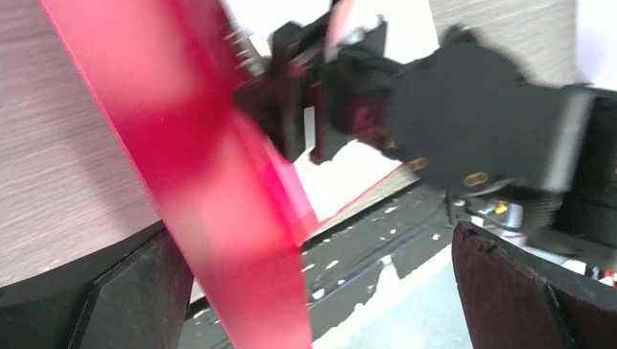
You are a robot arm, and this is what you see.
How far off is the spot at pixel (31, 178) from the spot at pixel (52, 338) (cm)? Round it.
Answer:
roughly 26 cm
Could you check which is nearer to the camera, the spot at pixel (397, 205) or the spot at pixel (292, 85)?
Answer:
the spot at pixel (292, 85)
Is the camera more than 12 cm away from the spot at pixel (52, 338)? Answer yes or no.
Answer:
no
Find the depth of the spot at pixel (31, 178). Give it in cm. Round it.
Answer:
roughly 28 cm
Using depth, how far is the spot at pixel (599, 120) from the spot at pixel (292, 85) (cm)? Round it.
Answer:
roughly 15 cm
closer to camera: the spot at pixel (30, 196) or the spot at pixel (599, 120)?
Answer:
the spot at pixel (599, 120)
